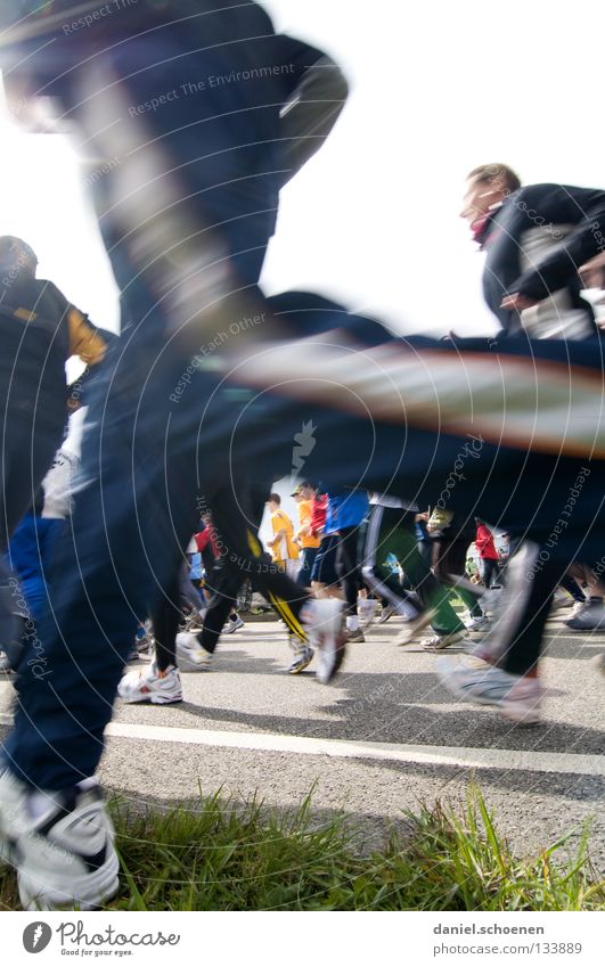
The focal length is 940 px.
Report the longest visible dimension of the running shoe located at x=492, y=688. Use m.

0.28 m.

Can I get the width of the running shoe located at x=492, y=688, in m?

0.10 m.

